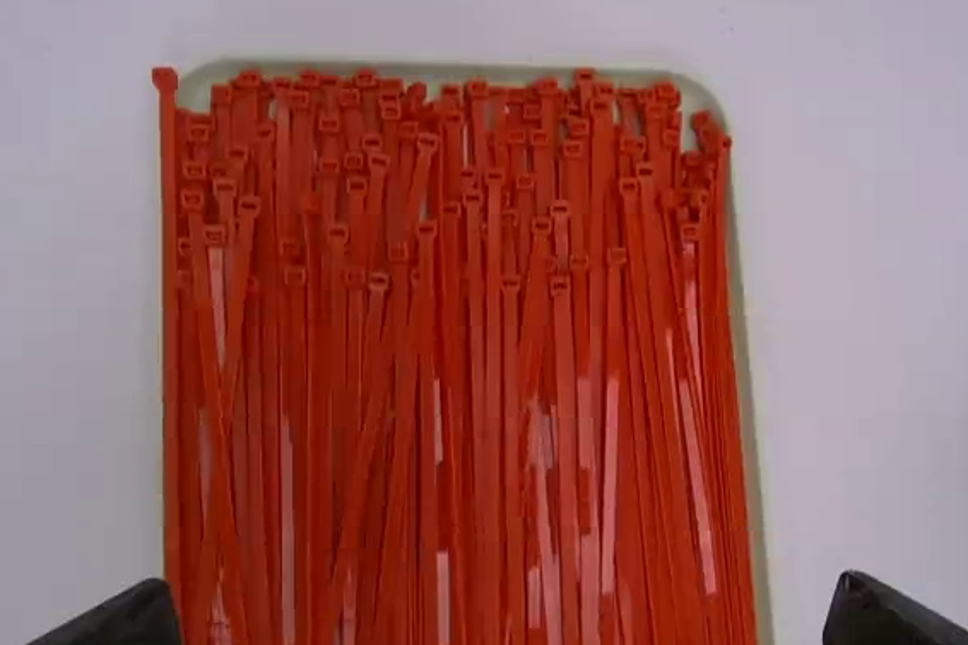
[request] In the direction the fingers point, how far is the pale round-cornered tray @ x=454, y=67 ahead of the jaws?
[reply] 11 inches.
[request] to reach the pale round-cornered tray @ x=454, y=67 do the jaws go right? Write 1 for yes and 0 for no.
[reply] 0
